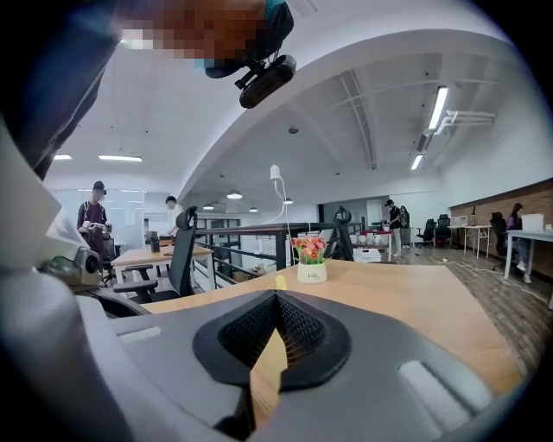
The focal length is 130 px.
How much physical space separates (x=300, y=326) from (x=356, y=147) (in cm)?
494.1

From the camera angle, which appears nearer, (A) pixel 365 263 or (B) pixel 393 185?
(A) pixel 365 263

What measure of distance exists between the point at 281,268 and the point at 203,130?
2.893 meters

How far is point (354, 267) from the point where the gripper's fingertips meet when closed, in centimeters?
68.1

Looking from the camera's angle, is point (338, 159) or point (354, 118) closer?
point (354, 118)

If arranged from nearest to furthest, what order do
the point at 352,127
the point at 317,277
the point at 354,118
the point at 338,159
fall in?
1. the point at 317,277
2. the point at 354,118
3. the point at 352,127
4. the point at 338,159

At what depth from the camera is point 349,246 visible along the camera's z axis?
43.62 inches

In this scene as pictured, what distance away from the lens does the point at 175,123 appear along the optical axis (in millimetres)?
1766

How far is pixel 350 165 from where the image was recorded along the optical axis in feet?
15.098

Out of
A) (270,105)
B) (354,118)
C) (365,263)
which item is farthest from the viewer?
(354,118)

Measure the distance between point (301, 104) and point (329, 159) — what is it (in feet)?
8.497

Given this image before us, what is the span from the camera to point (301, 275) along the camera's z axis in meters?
0.504

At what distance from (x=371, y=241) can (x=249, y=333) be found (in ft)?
5.776

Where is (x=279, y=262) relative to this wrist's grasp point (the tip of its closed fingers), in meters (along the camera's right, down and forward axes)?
(0.018, 0.195, 0.741)

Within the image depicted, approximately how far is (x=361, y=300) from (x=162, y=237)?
307.7 cm

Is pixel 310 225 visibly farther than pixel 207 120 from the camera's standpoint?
No

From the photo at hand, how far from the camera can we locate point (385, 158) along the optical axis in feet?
12.231

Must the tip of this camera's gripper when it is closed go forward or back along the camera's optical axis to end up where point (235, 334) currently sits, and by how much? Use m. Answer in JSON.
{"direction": "back", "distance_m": 0.051}

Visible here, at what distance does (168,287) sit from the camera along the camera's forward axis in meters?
1.819

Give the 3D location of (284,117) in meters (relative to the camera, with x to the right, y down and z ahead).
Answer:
(0.154, -2.395, 2.440)

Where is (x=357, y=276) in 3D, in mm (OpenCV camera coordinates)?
(344, 225, 493)

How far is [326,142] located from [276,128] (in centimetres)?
158.3

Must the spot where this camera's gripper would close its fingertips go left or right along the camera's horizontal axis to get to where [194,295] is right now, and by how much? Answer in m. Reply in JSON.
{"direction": "left", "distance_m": 0.288}

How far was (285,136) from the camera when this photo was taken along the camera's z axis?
10.133 feet

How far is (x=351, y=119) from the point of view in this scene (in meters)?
2.392

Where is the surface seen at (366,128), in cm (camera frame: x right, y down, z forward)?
(225.8, -245.6, 248.3)

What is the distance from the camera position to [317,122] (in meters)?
2.587
